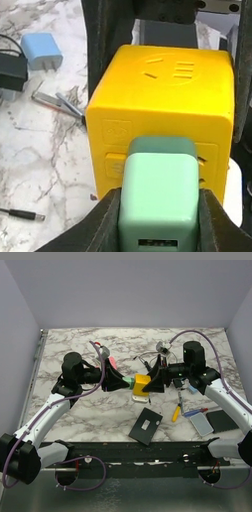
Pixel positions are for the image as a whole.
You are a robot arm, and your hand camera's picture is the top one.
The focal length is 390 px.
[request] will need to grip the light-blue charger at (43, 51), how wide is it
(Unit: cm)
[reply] about 4.7 cm
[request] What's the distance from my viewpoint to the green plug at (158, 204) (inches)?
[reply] about 4.8 in
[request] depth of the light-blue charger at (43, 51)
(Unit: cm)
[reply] about 50.5 cm
